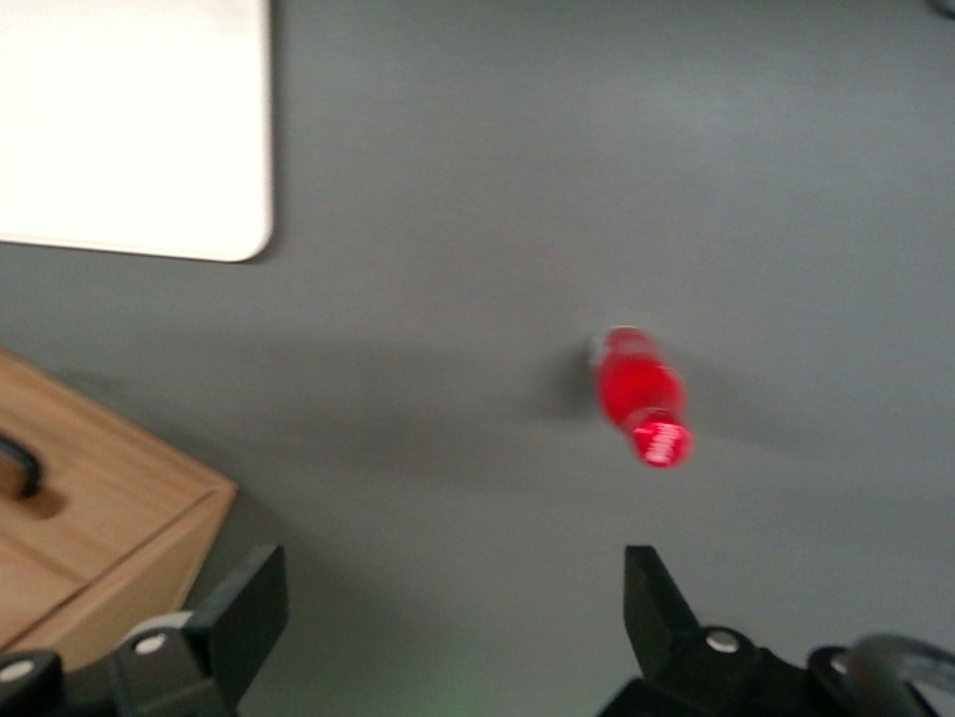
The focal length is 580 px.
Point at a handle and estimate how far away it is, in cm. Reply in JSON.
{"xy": [11, 448], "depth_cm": 41.1}
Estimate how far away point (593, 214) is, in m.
0.46
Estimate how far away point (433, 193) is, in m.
0.47
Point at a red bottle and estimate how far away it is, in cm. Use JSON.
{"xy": [642, 395], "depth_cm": 33.8}
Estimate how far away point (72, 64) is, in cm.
46.5
